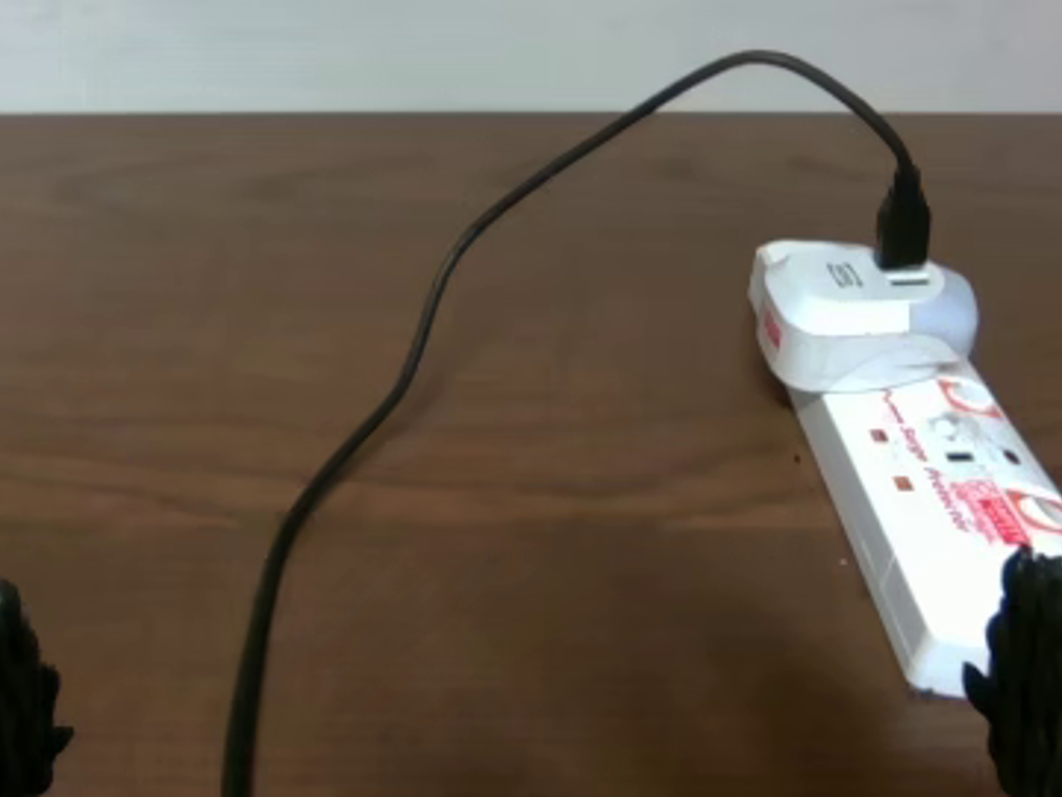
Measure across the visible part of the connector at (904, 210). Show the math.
True size ≈ 3.5 cm
Endpoints: (900, 270), (908, 167)
Apparent size = √((908 - 900)² + (270 - 167)²) = 103 px
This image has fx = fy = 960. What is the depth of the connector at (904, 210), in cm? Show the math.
Distance from the camera = focal length · true size / apparent size = 960 · 3.5 / 103 = 32.6 cm
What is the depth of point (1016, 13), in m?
0.57
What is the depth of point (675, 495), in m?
0.32
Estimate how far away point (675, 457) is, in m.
0.34
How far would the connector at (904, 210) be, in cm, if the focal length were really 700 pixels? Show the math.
Distance from the camera = focal length · true size / apparent size = 700 · 3.5 / 103 = 23.8 cm
